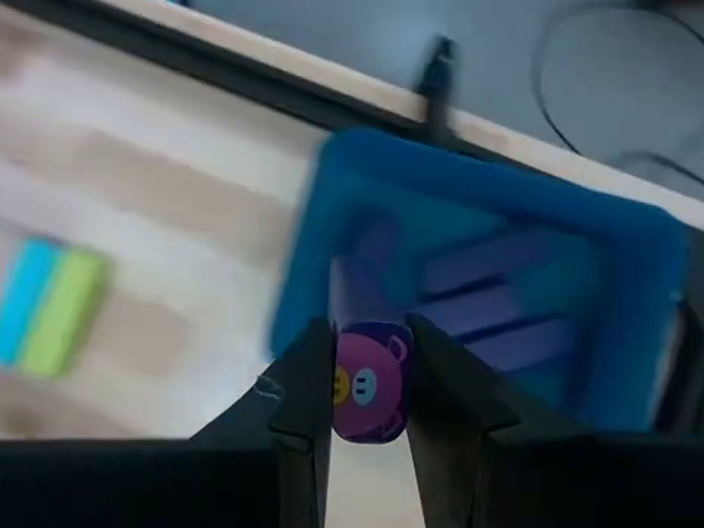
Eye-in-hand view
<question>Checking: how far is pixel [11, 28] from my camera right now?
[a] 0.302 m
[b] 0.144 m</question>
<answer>[a] 0.302 m</answer>
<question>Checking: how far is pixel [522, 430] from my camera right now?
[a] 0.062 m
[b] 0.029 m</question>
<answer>[a] 0.062 m</answer>
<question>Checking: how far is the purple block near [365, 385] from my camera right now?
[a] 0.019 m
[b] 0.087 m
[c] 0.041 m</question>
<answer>[b] 0.087 m</answer>
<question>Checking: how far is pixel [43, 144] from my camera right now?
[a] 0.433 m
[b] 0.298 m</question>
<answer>[b] 0.298 m</answer>
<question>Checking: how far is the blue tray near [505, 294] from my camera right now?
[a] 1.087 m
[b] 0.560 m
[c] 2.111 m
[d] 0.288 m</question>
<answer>[d] 0.288 m</answer>
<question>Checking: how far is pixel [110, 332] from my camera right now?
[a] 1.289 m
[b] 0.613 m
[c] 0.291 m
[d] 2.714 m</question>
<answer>[c] 0.291 m</answer>
